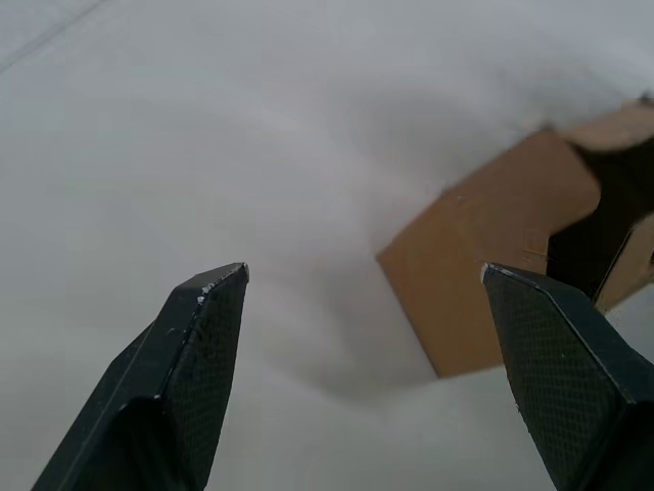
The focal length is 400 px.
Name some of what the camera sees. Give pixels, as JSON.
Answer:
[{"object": "box", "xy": [492, 247]}]

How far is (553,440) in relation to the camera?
6.9cm

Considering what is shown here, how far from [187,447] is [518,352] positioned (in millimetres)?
65

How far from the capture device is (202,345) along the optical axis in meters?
0.07

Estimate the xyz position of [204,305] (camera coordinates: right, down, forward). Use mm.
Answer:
(-22, 11, 71)

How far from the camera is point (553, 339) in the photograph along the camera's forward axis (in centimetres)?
7.0

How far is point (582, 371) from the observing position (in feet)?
0.20

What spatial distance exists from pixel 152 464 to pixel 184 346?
0.060 feet

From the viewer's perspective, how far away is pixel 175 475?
0.06m

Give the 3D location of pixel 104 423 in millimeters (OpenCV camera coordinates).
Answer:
(-30, 24, 53)

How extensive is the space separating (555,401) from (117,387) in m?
0.07

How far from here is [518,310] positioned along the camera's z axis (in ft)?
0.27

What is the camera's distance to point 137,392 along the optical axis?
5.6cm

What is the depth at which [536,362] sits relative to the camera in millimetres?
74
